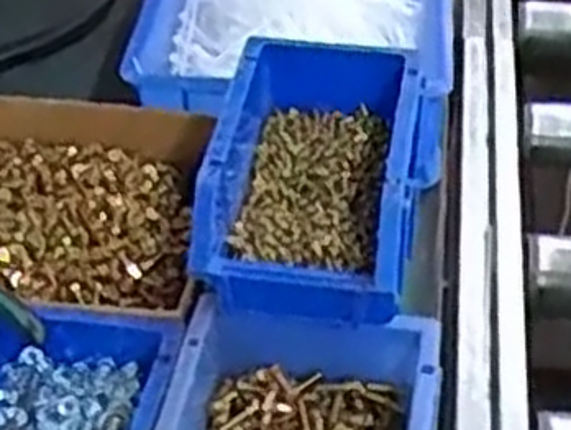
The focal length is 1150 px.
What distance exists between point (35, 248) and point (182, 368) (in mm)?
158

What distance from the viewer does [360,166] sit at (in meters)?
0.63

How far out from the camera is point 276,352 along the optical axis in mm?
573

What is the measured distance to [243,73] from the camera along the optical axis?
0.62 m

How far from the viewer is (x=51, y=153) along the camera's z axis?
0.71 meters

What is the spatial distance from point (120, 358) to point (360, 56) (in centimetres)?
21.5

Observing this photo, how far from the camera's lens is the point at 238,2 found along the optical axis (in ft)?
2.69

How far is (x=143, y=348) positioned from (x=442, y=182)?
10.42 inches

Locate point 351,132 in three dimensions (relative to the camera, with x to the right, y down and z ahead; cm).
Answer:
(3.7, -4.6, 64.0)

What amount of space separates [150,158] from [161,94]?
0.04m

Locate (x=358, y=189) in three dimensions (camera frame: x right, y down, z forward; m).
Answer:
(0.039, -0.014, 0.618)

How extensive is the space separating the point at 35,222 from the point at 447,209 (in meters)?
0.27

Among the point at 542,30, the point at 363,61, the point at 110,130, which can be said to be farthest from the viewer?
the point at 542,30

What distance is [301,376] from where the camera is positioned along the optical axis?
578 mm

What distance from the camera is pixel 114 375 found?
57.8 centimetres

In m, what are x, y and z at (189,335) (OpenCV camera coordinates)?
(-0.046, 0.057, 0.549)

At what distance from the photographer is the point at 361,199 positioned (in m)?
0.61

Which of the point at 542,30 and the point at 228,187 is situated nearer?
the point at 228,187

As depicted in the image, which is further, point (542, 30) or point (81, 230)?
point (542, 30)

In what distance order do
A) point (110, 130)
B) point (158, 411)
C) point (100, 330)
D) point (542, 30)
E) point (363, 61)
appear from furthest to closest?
point (542, 30), point (110, 130), point (363, 61), point (100, 330), point (158, 411)

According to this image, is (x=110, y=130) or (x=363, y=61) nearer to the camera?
(x=363, y=61)

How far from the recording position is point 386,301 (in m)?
0.55

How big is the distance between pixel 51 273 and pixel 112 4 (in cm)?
33.7
